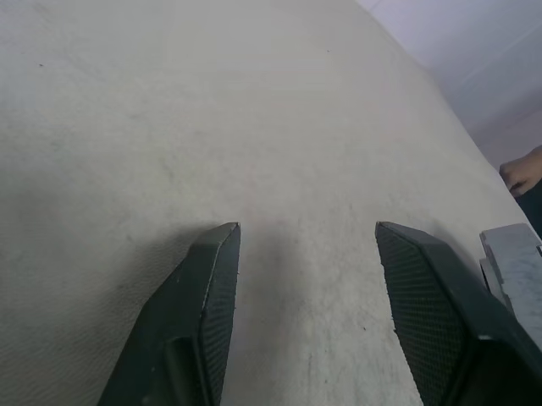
Input: Given the spot at pixel (50, 367) and the spot at pixel (148, 125), return the one farther from the camera.
Output: The spot at pixel (148, 125)
Input: What is the depth value of the spot at pixel (264, 171) in m?
Output: Roughly 0.143 m
Input: Which is farther from the spot the photo was taken from, the spot at pixel (391, 192) or the spot at pixel (304, 208)?
Output: The spot at pixel (391, 192)
Input: Which of these is closer to the viewer: the spot at pixel (216, 275) or the spot at pixel (151, 79)?
Output: The spot at pixel (216, 275)
Input: So how far is the spot at pixel (151, 79) from the spot at pixel (148, 125) in m?
Output: Roughly 0.024 m
